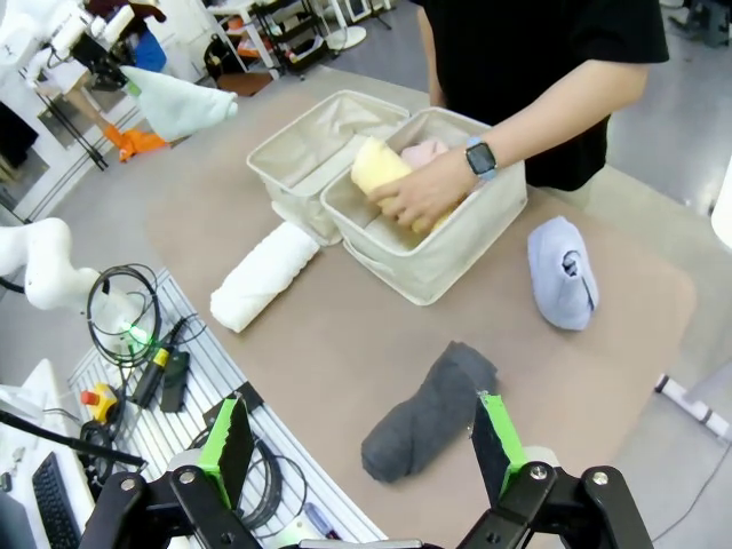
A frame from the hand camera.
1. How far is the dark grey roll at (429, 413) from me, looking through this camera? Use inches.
around 19.4 inches
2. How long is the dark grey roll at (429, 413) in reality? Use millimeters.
around 210 millimeters
